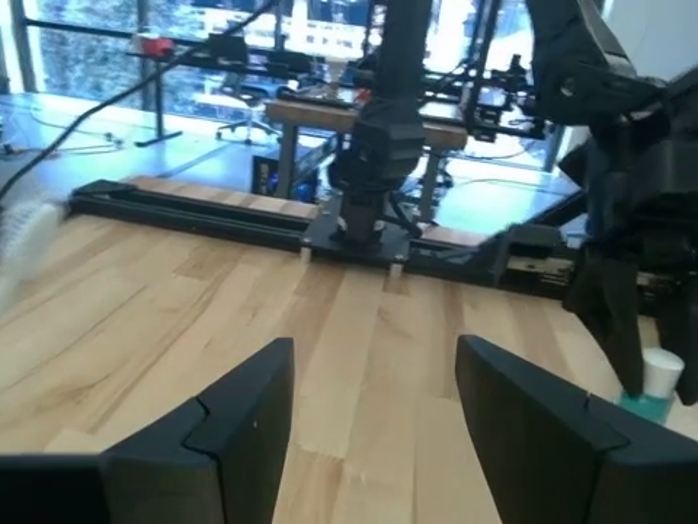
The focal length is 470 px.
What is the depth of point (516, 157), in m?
3.827
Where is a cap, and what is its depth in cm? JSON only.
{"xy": [662, 363], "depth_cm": 26.3}
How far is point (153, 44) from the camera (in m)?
3.630
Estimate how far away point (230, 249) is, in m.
0.556
